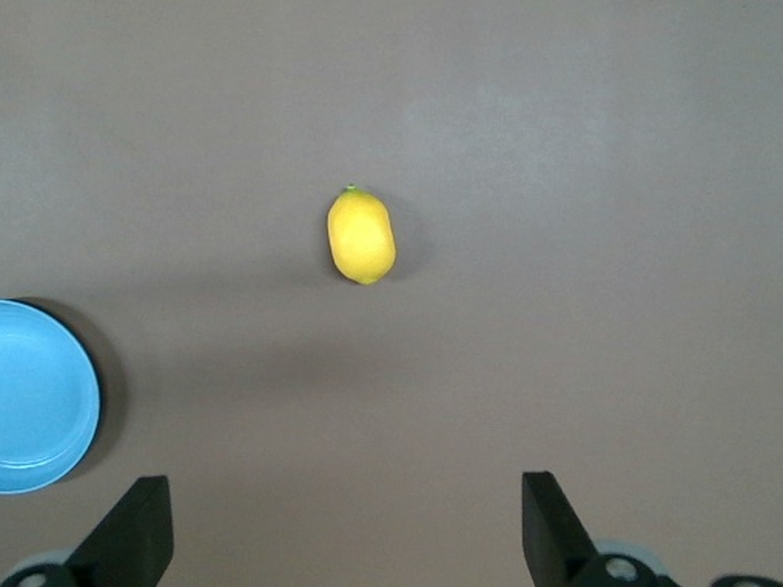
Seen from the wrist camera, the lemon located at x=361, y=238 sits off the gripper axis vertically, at 4.1 cm up.
